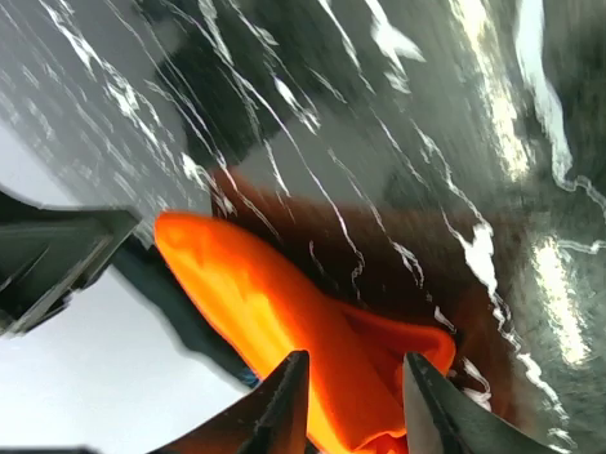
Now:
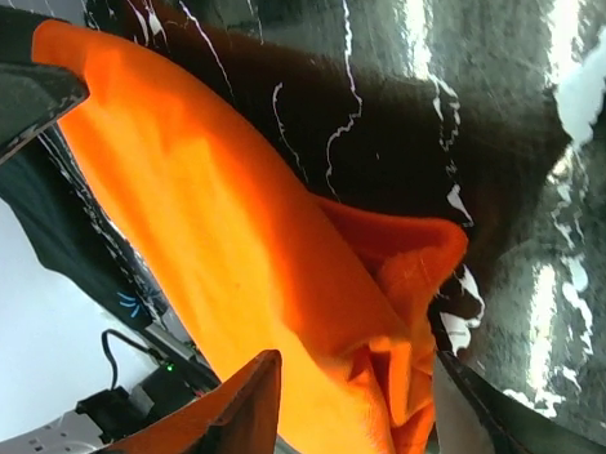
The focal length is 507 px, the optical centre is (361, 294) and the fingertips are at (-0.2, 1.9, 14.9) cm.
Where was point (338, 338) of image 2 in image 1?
[356, 435]
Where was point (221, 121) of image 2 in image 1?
[275, 278]
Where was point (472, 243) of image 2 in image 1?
[461, 344]
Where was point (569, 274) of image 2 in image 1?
[526, 365]
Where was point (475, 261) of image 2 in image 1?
[470, 354]
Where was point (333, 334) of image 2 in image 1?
[353, 432]
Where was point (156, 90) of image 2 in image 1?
[232, 259]
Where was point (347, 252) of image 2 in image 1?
[364, 367]
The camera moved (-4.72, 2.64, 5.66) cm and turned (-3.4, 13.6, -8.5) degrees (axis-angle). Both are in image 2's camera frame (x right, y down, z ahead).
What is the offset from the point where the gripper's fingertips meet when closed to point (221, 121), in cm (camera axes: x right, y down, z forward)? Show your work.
Same point in image 1: (275, 278)
Lens distortion: small
With the camera's turn undone = (275, 278) rotated by (3.4, -13.6, 8.5) degrees = (149, 223)
Disparity in y = 223 − 121 = 102 px
Pixels from centre = 223 − 294 = -71 px
Depth = (focal length × move down − pixels from centre × move ahead) / disparity = (507 × 2.64 − (-71) × 5.66) / 102 = (1338.48 − (-401.86)) / 102 = 1740.34 / 102 = 17.1 cm
Right of the camera = (x − centre x) × depth / focal length = (221 − 361) × 17.1 / 507 = -4.7 cm
Down from the camera = (y − centre y) × depth / focal length = (121 − 294) × 17.1 / 507 = -5.8 cm
Offset = (right, down, depth) − fingertips = (-4.7, -5.8, 17.1) − (-0.2, 1.9, 14.9) = (-4.5, -7.7, 2.2) cm
Between the fingers? no
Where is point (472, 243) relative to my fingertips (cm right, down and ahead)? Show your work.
Same point in image 1: (461, 344)
Lens distortion: small
With the camera's turn undone = (461, 344) rotated by (3.4, -13.6, 8.5) degrees = (334, 318)
Disparity in x = 334 − 472 = -138 px
Pixels from centre = 334 − 361 = -27 px
Depth = (focal length × move right − pixels from centre × move ahead) / disparity = (507 × (-4.72) − (-27) × 5.66) / (-138) = (-2393.04 − (-152.82)) / (-138) = -2240.22 / (-138) = 16.2 cm
Right of the camera = (x − centre x) × depth / focal length = (472 − 361) × 16.2 / 507 = 3.5 cm
Down from the camera = (y − centre y) × depth / focal length = (243 − 294) × 16.2 / 507 = -1.6 cm
Offset = (right, down, depth) − fingertips = (3.5, -1.6, 16.2) − (-0.2, 1.9, 14.9) = (3.7, -3.5, 1.3) cm
Between the fingers? no
